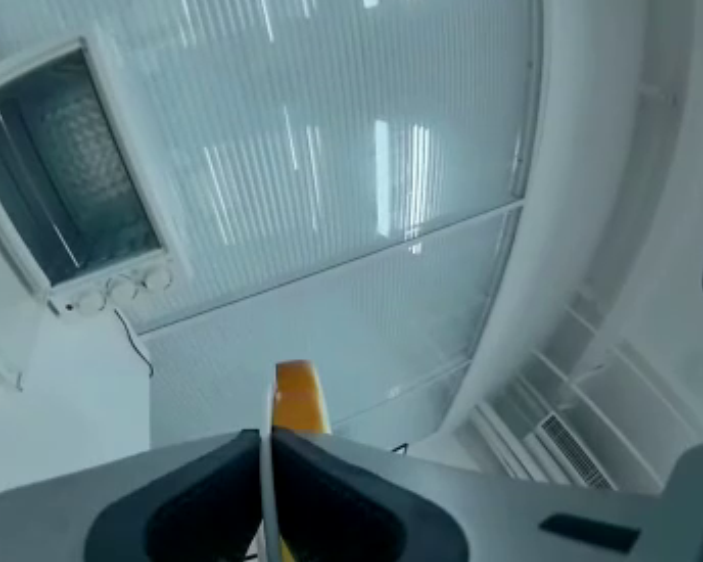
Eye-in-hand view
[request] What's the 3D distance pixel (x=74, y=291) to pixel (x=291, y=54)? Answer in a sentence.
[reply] A straight line from pixel (x=74, y=291) to pixel (x=291, y=54) would be 67.6 centimeters long.
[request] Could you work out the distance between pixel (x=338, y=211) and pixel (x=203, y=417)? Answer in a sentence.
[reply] Going straight from pixel (x=338, y=211) to pixel (x=203, y=417) covers 96.8 centimeters.
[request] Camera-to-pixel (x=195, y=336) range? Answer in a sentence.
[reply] From the viewpoint of this photo, pixel (x=195, y=336) is 88.3 centimeters away.
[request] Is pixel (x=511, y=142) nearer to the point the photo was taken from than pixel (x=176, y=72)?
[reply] nope
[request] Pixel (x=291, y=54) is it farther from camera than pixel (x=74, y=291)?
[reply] yep
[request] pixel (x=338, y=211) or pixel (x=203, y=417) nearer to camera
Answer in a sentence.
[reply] Measured from the camera, the closer of pixel (x=338, y=211) and pixel (x=203, y=417) is pixel (x=338, y=211).
